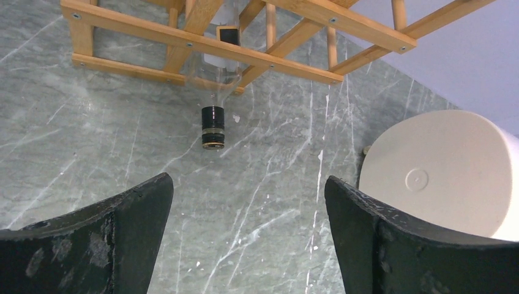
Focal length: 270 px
**left or right to line up w/ the rack at (325, 13)?**
right

**How far does the rack at (325, 13) lie from the point of view of this shot?**
23.4 cm

